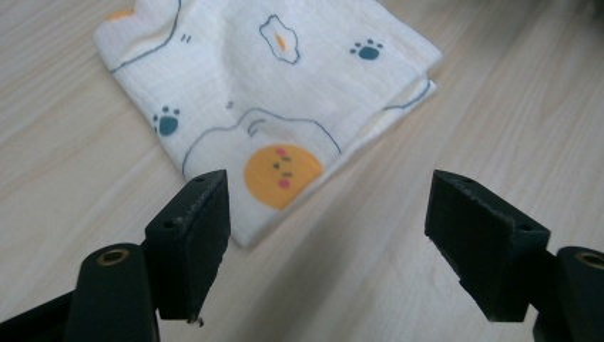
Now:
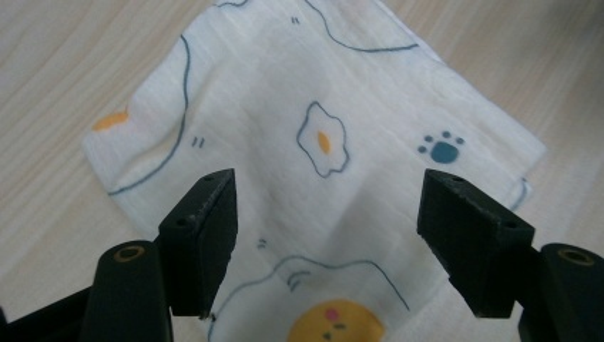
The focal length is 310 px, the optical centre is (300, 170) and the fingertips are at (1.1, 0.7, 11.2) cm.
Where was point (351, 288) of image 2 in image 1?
[297, 137]
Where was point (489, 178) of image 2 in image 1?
[400, 69]
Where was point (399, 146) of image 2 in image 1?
[336, 48]
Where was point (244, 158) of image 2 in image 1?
[219, 50]
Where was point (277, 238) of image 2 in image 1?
[241, 98]
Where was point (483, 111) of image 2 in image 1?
[396, 27]
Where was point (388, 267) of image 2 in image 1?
[325, 122]
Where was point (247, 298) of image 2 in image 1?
[215, 139]
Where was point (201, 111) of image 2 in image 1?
[190, 15]
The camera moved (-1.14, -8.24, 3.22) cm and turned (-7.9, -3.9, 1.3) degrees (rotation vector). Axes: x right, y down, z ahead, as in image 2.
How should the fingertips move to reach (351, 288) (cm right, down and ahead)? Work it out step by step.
In image 1: (297, 137)
Lens distortion: small
Corrected for the turn = (297, 137) rotated by (7.9, 3.9, -1.3) degrees = (317, 93)
Shift in y = 93 − 288 = -195 px
Pixels from centre = 93 − 170 = -77 px
Depth = (focal length × move down − pixels from centre × move ahead) / shift = (310 × (-8.24) − (-77) × 3.22) / (-195) = (-2554.4 − (-247.94)) / (-195) = -2306.46 / (-195) = 11.8 cm
Right of the camera = (x − centre x) × depth / focal length = (351 − 300) × 11.8 / 310 = 1.9 cm
Down from the camera = (y − centre y) × depth / focal length = (288 − 170) × 11.8 / 310 = 4.5 cm
From the fingertips = (right, down, depth) − fingertips = (1.9, 4.5, 11.8) − (1.1, 0.7, 11.2) = (0.8, 3.8, 0.6) cm
Would closing now pinch that exact spot? no
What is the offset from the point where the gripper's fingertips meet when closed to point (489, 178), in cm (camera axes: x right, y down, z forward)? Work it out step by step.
In image 1: (400, 69)
Lens distortion: small
Corrected for the turn = (400, 69) rotated by (7.9, 3.9, -1.3) degrees = (428, 13)
Shift in y = 13 − 178 = -165 px
Pixels from centre = 13 − 170 = -157 px
Depth = (focal length × move down − pixels from centre × move ahead) / shift = (310 × (-8.24) − (-157) × 3.22) / (-165) = (-2554.4 − (-505.54)) / (-165) = -2048.86 / (-165) = 12.4 cm
Right of the camera = (x − centre x) × depth / focal length = (489 − 300) × 12.4 / 310 = 7.6 cm
Down from the camera = (y − centre y) × depth / focal length = (178 − 170) × 12.4 / 310 = 0.3 cm
From the fingertips = (right, down, depth) − fingertips = (7.6, 0.3, 12.4) − (1.1, 0.7, 11.2) = (6.5, -0.4, 1.2) cm
Would closing now pinch that exact spot? no
